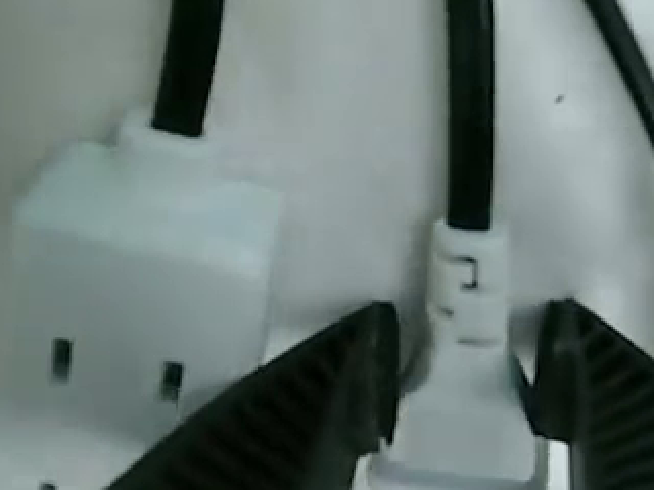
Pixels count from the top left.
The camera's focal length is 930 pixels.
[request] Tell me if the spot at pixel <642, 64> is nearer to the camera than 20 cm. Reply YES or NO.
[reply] YES.
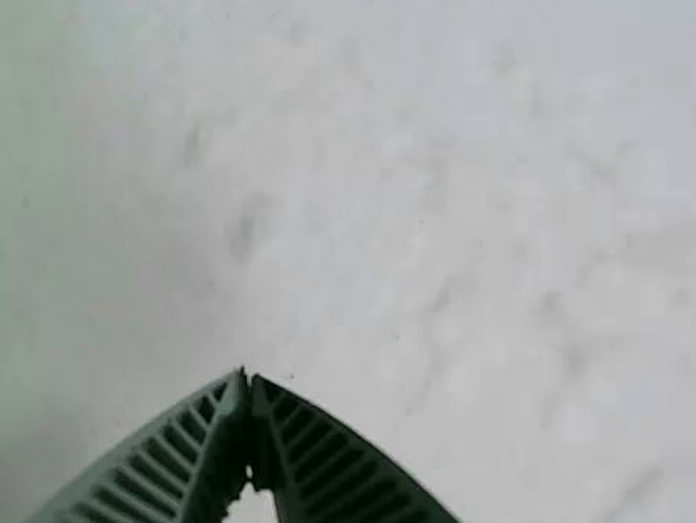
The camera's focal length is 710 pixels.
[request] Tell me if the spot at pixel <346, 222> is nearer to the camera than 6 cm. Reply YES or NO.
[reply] NO.
